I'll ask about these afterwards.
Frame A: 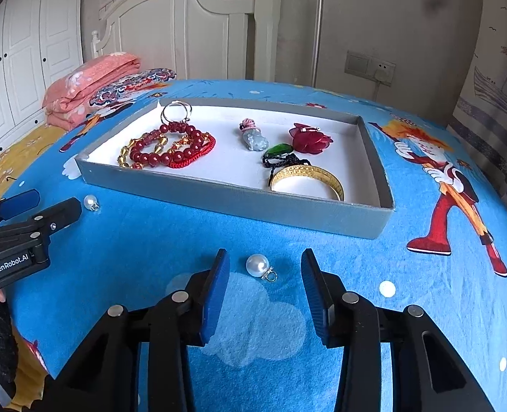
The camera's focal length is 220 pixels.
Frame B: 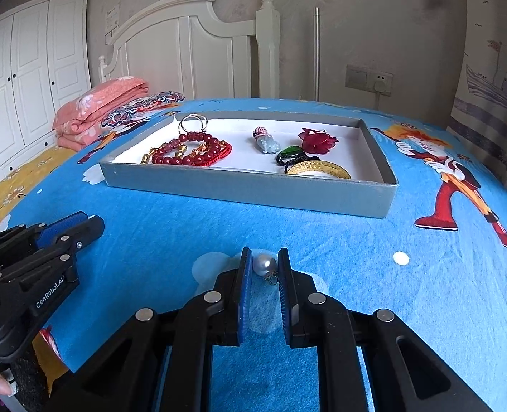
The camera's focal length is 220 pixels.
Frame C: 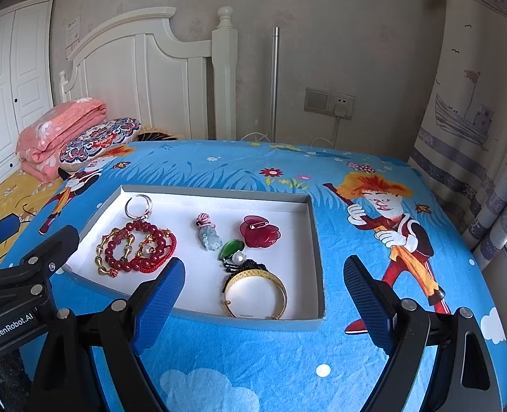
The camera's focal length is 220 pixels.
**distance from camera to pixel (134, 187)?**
Approx. 12.0 inches

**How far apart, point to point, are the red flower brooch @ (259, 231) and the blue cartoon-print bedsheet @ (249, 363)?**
Approx. 5.4 inches

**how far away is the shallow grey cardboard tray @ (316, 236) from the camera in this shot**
Approx. 8.9 inches

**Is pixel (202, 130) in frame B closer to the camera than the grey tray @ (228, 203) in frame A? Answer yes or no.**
No

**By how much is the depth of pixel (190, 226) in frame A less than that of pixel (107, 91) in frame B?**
27.8 inches

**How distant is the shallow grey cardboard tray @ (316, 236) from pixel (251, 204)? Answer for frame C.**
Approx. 4.1 inches

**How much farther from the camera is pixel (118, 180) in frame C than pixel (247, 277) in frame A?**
9.8 inches

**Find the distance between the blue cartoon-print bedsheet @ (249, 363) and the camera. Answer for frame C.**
Approx. 6.0 inches

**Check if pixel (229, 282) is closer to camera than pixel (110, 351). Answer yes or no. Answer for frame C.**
No

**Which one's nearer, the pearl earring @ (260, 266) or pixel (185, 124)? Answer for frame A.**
The pearl earring @ (260, 266)

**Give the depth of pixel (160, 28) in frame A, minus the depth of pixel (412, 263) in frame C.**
21.2 inches

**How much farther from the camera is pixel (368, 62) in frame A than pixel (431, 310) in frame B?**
18.4 inches

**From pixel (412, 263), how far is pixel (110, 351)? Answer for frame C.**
Approx. 12.0 inches

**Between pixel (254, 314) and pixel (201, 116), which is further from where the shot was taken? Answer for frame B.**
Pixel (201, 116)

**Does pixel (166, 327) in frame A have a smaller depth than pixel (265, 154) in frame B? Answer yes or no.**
Yes

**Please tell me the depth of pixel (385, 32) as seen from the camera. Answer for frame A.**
Approx. 18.0 inches

